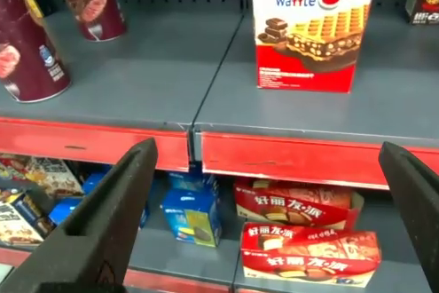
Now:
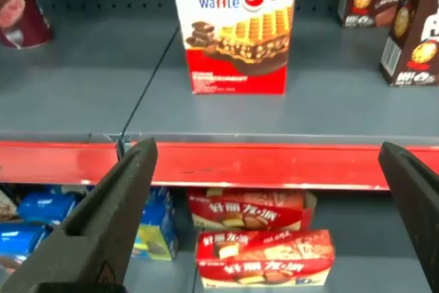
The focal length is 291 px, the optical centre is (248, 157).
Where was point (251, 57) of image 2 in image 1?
[320, 54]
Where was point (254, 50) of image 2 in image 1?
[325, 47]
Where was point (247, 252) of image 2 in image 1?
[291, 246]
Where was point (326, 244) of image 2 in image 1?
[373, 246]
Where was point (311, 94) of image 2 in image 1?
[377, 93]
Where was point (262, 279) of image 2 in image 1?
[303, 274]
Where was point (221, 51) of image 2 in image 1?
[291, 47]
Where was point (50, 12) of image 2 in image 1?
[126, 7]
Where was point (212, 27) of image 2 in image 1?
[285, 24]
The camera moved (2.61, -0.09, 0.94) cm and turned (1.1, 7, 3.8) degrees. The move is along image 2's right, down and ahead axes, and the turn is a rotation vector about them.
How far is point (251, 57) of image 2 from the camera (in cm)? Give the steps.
Match in image 1: (320, 54)
Lens distortion: small
Without the rotation = (320, 54) rotated by (-1.1, -7, -3.8) degrees = (276, 59)
Parallax in x = 276 − 251 = 25 px
Pixels from centre = 276 − 248 = 28 px
Depth = (focal length × move right − pixels from centre × move ahead) ÷ parallax = (291 × 2.61 − 28 × 0.94) ÷ 25 = (759.51 − 26.32) ÷ 25 = 733.19 ÷ 25 = 29.3 cm
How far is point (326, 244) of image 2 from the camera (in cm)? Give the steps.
Match in image 1: (373, 246)
Lens distortion: small
Without the rotation = (373, 246) rotated by (-1.1, -7, -3.8) degrees = (339, 241)
Parallax in x = 339 − 326 = 13 px
Pixels from centre = 339 − 248 = 91 px
Depth = (focal length × move right − pixels from centre × move ahead) ÷ parallax = (291 × 2.61 − 91 × 0.94) ÷ 13 = (759.51 − 85.54) ÷ 13 = 673.97 ÷ 13 = 51.8 cm
